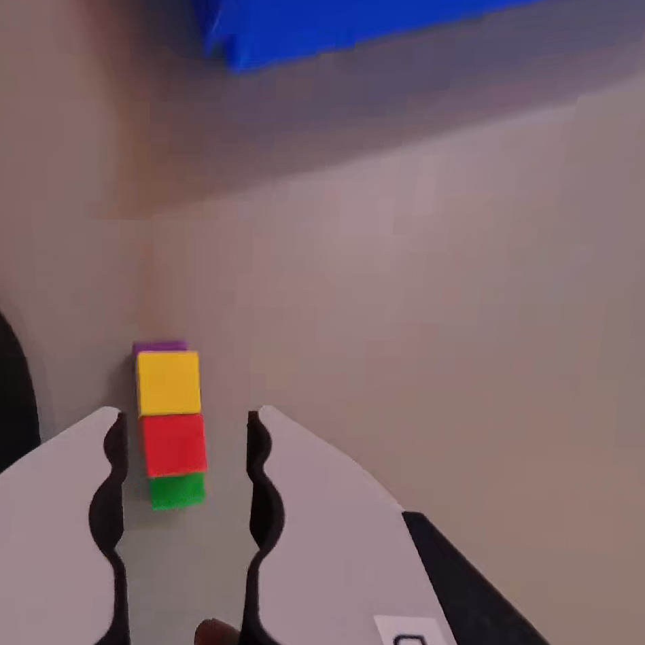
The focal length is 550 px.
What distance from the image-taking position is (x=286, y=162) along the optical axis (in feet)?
0.83

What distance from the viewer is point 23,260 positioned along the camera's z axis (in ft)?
0.67

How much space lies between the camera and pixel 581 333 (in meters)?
0.29

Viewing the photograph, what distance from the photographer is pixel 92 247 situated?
214 millimetres

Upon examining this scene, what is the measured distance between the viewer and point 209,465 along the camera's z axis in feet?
0.70

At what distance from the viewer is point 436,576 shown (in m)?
0.08

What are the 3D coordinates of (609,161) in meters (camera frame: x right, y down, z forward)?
(0.123, -0.066, 0.313)

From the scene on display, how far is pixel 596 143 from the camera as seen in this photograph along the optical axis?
0.31 m

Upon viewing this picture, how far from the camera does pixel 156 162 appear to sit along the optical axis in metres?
0.23

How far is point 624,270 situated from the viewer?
305mm
